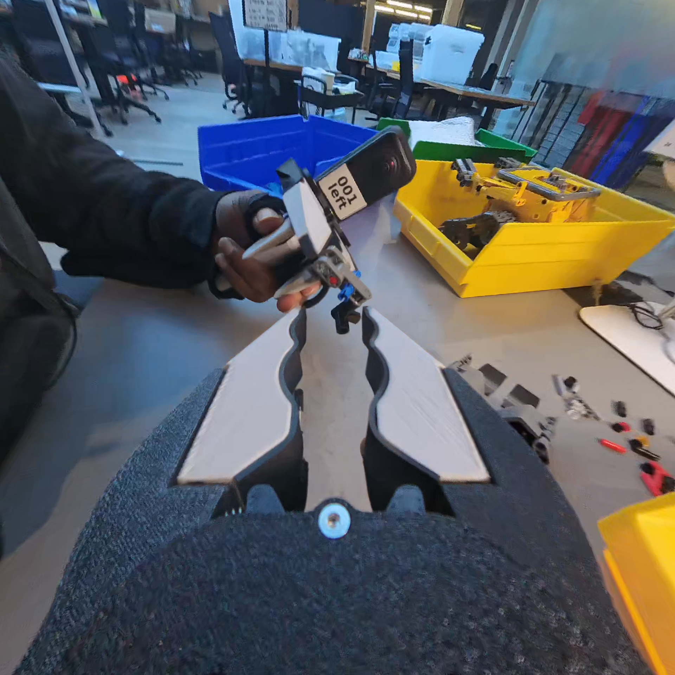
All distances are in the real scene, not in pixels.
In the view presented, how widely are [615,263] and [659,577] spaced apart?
40.0 centimetres

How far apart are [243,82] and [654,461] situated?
3.67m

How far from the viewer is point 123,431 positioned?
7.81 inches

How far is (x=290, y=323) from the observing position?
0.12 metres

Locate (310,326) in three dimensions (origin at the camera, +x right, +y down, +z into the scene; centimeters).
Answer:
(-2.8, -1.2, 29.4)

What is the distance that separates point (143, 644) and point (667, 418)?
39.6 centimetres

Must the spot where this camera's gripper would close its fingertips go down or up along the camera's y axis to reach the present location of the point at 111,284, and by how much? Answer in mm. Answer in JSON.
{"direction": "up", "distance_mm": 42}

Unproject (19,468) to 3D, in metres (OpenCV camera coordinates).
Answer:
(-0.197, 0.081, 0.175)

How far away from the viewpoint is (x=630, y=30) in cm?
321.1

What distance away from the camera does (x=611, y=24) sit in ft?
11.01

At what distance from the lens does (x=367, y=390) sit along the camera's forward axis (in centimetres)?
24.6

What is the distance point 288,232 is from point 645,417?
1.139 feet

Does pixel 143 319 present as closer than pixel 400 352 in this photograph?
No

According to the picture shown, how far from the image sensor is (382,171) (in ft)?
0.79

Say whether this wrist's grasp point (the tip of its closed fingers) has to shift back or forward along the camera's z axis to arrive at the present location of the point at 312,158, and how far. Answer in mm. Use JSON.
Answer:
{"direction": "forward", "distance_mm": 474}

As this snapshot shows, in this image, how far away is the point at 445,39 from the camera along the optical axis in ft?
9.99

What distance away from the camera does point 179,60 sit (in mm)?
4580

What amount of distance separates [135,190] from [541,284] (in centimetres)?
48.2

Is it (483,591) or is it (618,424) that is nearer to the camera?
(483,591)

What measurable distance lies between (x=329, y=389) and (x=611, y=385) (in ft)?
0.92

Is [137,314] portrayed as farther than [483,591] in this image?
Yes

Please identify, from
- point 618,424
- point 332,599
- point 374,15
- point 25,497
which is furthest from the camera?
point 374,15

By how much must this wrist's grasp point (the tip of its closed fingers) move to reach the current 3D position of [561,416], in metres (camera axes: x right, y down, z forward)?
(0.195, 0.084, 0.095)

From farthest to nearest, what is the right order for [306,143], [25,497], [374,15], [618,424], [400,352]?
1. [374,15]
2. [306,143]
3. [618,424]
4. [25,497]
5. [400,352]

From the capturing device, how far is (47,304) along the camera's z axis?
0.679ft

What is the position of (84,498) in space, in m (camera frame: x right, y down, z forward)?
(-0.150, 0.096, 0.168)

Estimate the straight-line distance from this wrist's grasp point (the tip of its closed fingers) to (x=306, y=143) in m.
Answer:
0.59
